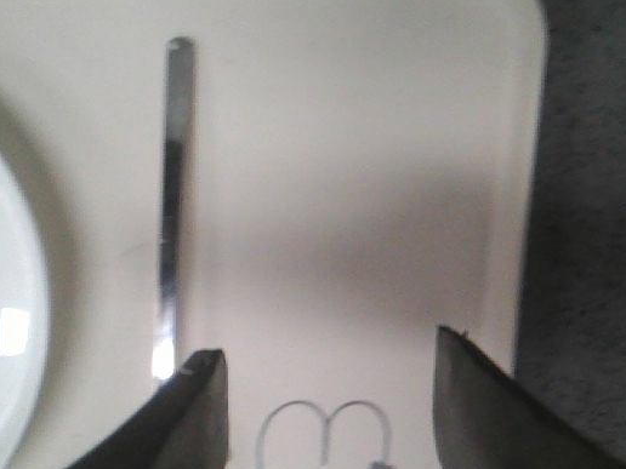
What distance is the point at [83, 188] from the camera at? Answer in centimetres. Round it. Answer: It's 21 centimeters away.
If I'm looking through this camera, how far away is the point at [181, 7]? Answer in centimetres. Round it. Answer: I'd estimate 21 centimeters.
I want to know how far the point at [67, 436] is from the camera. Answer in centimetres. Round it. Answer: Approximately 22 centimeters.
